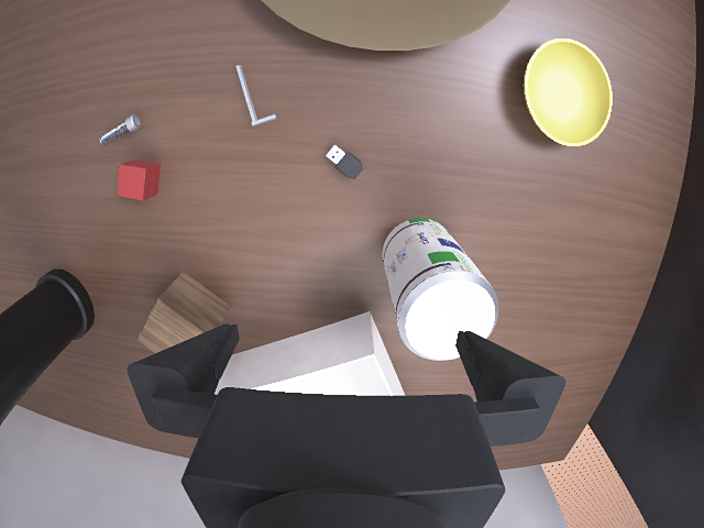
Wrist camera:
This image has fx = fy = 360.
The bolt at x=121, y=129 sits on which side of the fingers, left or right? Tell me briefly.
Answer:
Left, that's it.
what sideways move puts the gripper in line with the bowl at x=568, y=91 (cm)? Round it. Tell me briefly.
Answer:
Close to 20 cm to the right.
Robot hand: nearer to the hex key at x=249, y=101 or to the can at x=436, y=289? Tell me briefly.
Answer:
The can, it's closer.
How far apart are the jaw tips and the USB stick at x=345, y=162 (cm)? Round it. Tell me briefly.
Answer:
About 19 cm.
Is the block at x=182, y=315 positioned to the left or right of the gripper in this frame? Tell me briefly.
Answer:
That's left.
What left-right and up-down translation of the end effector aligns it with the cube at x=139, y=179, leaving depth alone (cm)? Round it. Tell me briefly.
Answer:
18 cm to the left and 5 cm up, roughly.
In the direction the gripper is pointing, how far off is the cube at x=139, y=179 (cm)? Round it. Tell me briefly.
Answer:
About 16 cm.
